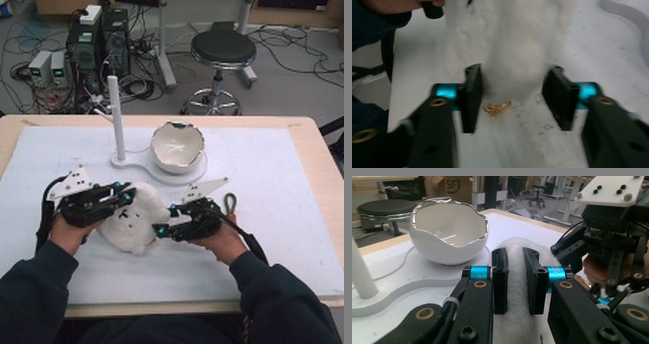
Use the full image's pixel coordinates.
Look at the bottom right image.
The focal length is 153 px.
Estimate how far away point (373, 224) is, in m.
1.761
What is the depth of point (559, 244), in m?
0.210
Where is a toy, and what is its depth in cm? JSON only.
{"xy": [516, 323], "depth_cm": 8.6}
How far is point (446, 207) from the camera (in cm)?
29.6
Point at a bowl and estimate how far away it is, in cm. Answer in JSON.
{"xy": [448, 228], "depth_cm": 32.7}
